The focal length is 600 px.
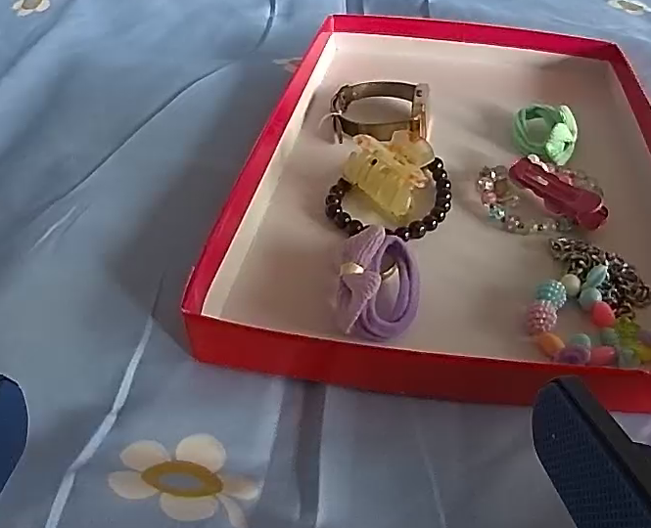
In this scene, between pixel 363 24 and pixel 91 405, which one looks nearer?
pixel 91 405

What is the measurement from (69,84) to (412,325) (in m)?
0.323

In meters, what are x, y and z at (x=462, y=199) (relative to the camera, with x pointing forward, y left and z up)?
(0.292, -0.068, 0.031)

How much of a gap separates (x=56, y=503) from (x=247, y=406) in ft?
0.248

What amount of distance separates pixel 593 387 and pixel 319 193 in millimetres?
162

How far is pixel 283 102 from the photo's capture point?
31.4 cm

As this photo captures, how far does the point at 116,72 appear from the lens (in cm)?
41.6

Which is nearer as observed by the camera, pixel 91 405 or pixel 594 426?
pixel 594 426

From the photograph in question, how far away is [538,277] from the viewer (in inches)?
9.93

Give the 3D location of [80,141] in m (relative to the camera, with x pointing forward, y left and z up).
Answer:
(0.341, 0.149, 0.073)

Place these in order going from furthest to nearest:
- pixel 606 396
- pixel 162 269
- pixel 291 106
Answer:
pixel 291 106
pixel 162 269
pixel 606 396

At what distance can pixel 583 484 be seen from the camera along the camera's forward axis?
0.090 metres

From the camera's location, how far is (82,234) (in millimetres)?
260

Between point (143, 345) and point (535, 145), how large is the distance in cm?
22.7

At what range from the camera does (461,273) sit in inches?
10.07

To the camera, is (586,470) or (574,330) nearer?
(586,470)

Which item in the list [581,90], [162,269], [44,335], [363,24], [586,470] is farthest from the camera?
[363,24]

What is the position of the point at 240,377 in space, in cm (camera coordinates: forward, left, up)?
(21.9, 3.1, -4.2)

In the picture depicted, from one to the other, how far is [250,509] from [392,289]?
10.6 centimetres

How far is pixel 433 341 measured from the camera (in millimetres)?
230

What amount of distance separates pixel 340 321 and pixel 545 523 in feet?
0.353

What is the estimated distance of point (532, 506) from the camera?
0.176m

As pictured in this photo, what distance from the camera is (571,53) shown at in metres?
0.384
